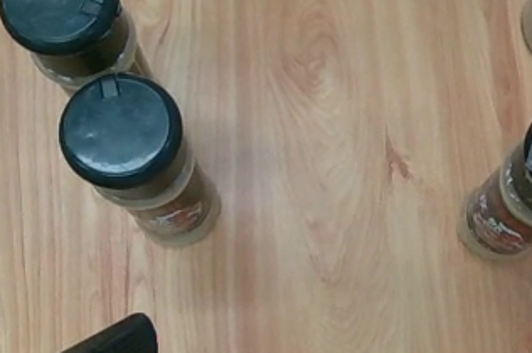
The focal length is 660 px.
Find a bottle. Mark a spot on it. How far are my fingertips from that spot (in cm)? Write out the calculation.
Where the fingertips would meet: at (350, 340), depth ≈ 14.9 cm
Bottle: at (61, 5), depth ≈ 22.3 cm
Ahead = object depth - fingertip depth = 22.3 - 14.9 = 7.4 cm
Right of the fingertips ≈ -10.0 cm
Down from the fingertips ≈ -10.5 cm
Distance = √(ahead² + right² + down²) = √(7.4² + (-10.0)² + (-10.5)²) = 16.3 cm
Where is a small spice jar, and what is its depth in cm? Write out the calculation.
Location: (123, 143)
Opposite edges: (107, 198), (180, 124)
Apparent span = √((180 - 107)² + (198 - 124)²) = 104 px
True span ≈ 3.6 cm
Distance = focal length × true span / apparent span = 660 × 3.6 / 104 = 22.8 cm
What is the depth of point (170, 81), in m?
0.331
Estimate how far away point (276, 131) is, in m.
0.330
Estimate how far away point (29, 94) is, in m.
0.325
